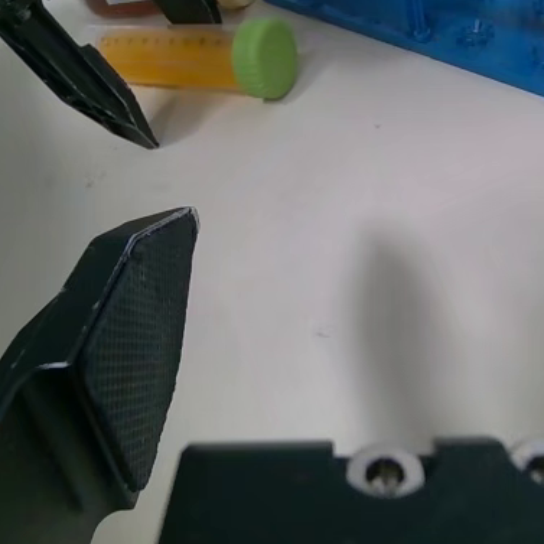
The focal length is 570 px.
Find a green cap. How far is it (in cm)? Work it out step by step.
Location: (266, 56)
Edge pixels: (265, 18), (265, 98)
Size in pixels = 98 - 18 = 80 px
Real size ≈ 3.2 cm
Depth = focal length * real size / size in pixels = 570 * 3.2 / 80 = 22.8 cm
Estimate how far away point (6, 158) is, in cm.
27.1
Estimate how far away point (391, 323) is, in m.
0.16
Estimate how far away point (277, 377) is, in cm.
16.1
